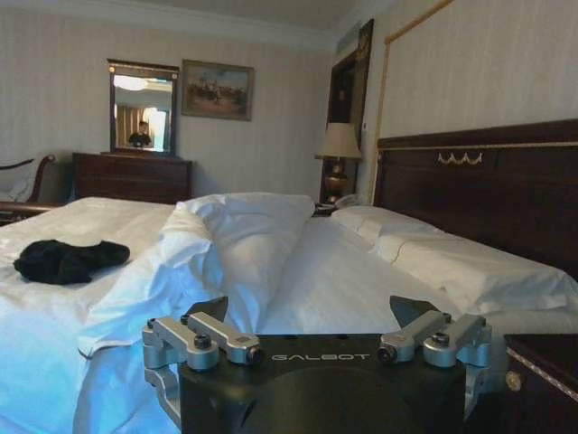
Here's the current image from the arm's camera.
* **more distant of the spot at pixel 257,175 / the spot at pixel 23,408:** The spot at pixel 257,175
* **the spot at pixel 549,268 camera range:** 1.16 meters
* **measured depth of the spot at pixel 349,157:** 2.99 meters
